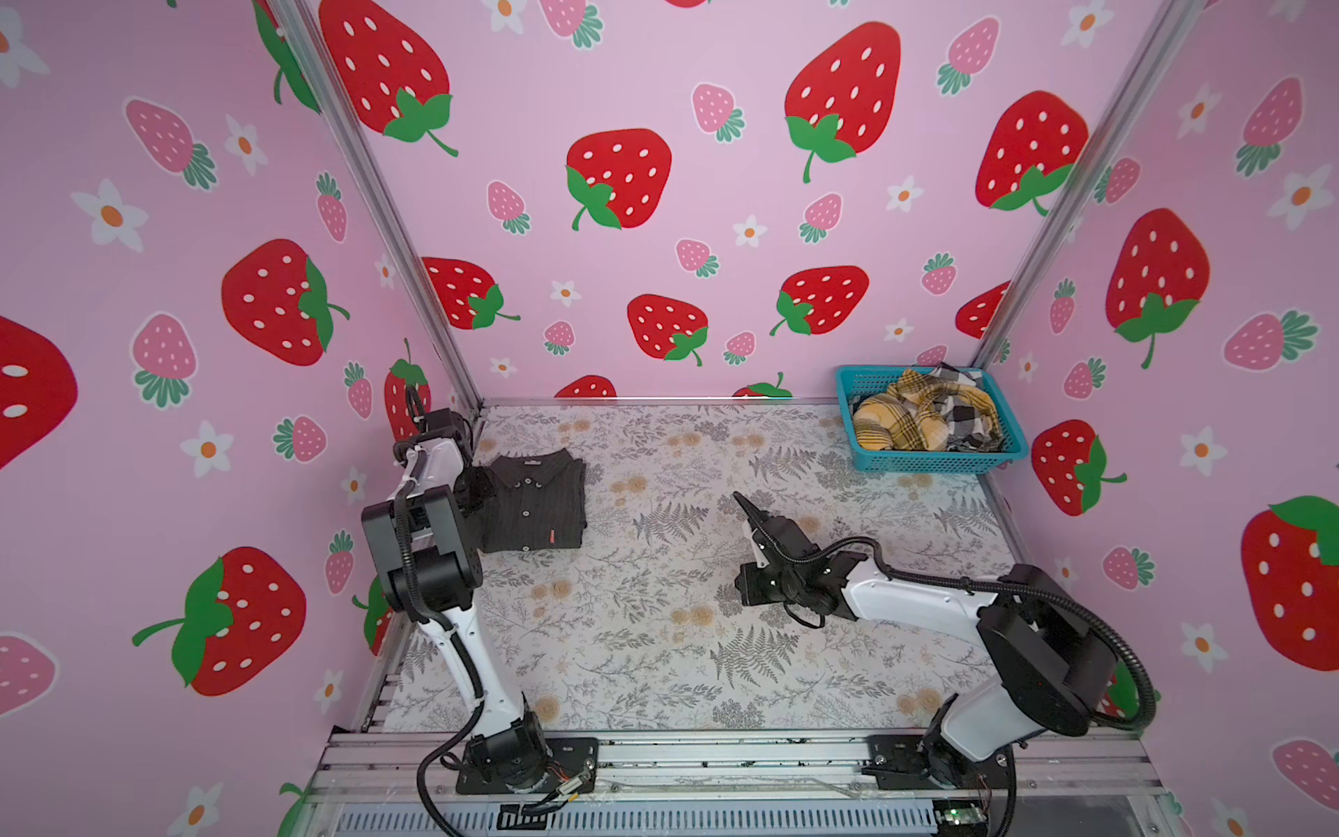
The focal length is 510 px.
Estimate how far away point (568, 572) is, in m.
0.957
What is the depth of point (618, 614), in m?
0.905
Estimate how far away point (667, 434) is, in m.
1.177
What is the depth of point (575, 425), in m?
1.194
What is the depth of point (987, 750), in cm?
60.9
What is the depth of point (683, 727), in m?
0.794
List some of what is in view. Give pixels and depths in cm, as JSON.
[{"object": "teal plastic basket", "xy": [852, 381], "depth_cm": 117.5}, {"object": "yellow plaid shirt", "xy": [911, 414], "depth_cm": 108.0}, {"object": "aluminium rail frame", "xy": [390, 784], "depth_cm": 73.6}]
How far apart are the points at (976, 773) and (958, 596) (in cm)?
30.0
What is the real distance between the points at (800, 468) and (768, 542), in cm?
44.6
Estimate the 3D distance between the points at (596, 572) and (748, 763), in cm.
40.4
